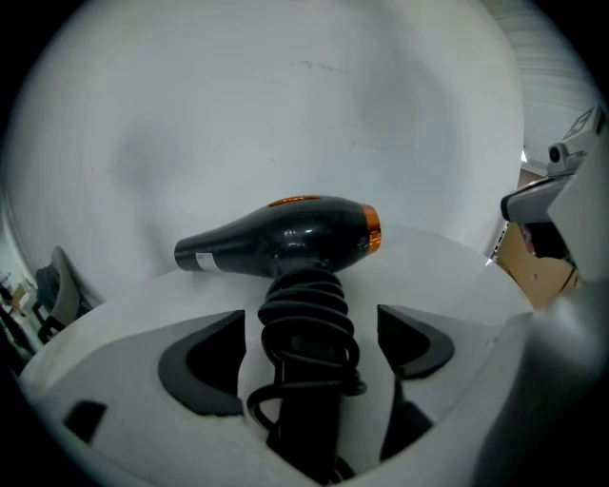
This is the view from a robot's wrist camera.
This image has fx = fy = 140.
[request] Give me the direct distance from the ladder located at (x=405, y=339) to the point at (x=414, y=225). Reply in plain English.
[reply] I can't see the ladder here.
[request] Tell me the distance from the viewpoint to the wrapped handle. Reply in plain English.
[reply] Estimated at 8.1 centimeters.
